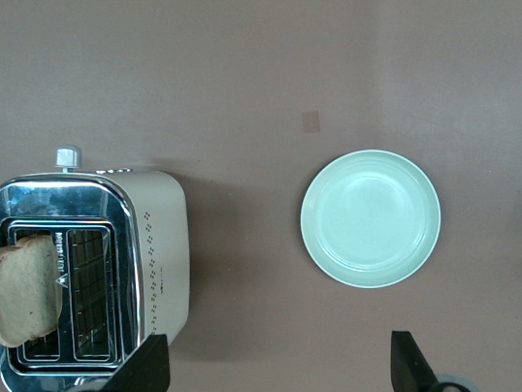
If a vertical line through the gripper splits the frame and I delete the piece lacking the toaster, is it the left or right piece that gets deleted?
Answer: right
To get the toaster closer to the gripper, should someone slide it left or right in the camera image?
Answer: right
